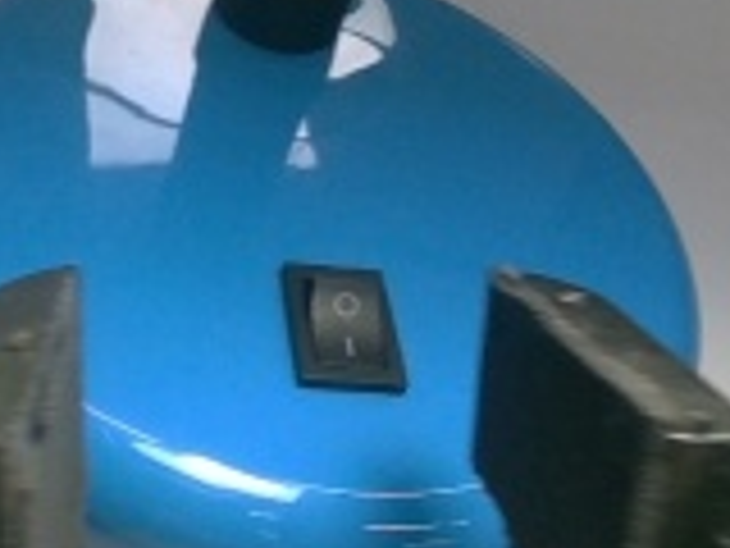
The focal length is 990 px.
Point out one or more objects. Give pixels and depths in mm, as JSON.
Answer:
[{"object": "black rocker switch", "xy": [344, 331], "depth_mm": 139}]

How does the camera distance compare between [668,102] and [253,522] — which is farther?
[668,102]

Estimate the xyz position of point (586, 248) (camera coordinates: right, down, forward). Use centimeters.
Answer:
(3.5, -0.4, 17.1)

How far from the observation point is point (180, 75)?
0.17m

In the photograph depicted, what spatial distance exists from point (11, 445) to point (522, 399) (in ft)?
0.16

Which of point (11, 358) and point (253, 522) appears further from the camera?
point (253, 522)

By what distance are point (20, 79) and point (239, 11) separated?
42 mm

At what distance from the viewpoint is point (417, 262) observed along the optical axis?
6.10 inches

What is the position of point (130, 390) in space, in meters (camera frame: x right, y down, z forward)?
(-0.030, 0.015, 0.125)

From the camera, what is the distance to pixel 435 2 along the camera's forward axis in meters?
0.21

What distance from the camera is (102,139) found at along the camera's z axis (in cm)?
15.2

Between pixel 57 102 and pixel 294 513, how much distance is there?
0.252 ft

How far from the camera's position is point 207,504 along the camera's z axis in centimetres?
12.1

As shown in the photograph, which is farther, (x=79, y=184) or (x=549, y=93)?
(x=549, y=93)

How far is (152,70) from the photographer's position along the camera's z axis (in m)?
0.17

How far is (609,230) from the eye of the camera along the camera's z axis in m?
0.18

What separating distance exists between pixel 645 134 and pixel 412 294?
4.54 inches

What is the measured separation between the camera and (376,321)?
5.61 inches
